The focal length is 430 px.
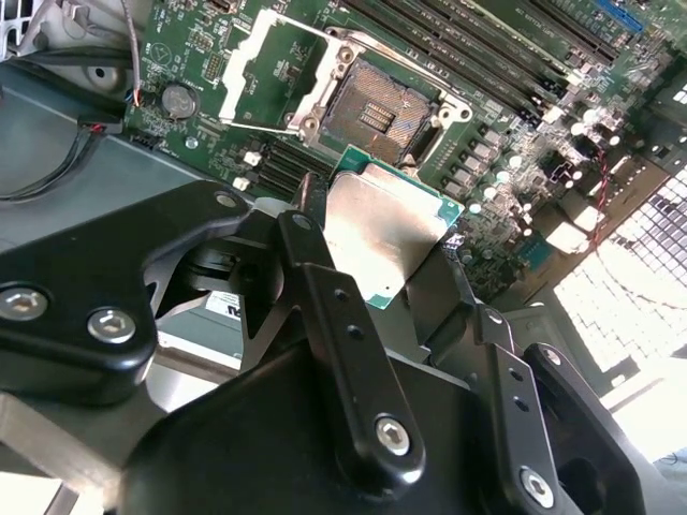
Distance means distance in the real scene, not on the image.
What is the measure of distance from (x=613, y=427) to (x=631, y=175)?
9.19 inches

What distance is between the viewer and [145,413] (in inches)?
2.43

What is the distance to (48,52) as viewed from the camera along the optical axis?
26.4cm

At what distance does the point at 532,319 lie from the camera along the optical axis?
283 millimetres

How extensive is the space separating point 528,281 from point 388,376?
11.08 inches

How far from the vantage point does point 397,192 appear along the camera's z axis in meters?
0.14

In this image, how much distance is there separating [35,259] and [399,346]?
0.751 feet

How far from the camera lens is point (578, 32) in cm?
23.5

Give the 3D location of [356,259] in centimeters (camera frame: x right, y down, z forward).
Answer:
(0.5, 0.1, 15.4)

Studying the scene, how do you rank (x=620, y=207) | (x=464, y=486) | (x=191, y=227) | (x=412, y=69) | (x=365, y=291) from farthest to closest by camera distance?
(x=620, y=207) → (x=412, y=69) → (x=365, y=291) → (x=191, y=227) → (x=464, y=486)

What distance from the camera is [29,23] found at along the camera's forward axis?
0.25 metres

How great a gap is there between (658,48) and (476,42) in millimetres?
106

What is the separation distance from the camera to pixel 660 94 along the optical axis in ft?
0.84

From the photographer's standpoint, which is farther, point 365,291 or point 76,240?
point 365,291

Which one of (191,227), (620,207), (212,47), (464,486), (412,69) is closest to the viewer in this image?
(464,486)

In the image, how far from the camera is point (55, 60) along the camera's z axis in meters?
0.26

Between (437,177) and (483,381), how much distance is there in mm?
220

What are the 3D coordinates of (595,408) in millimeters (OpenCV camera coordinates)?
(60, 36, 99)

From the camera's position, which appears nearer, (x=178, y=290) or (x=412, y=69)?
(x=178, y=290)

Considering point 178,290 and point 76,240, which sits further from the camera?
point 178,290

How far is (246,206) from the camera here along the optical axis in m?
0.10

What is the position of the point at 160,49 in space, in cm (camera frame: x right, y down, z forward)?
(-10.8, -12.2, 25.0)

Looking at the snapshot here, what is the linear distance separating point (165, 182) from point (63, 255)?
0.22m
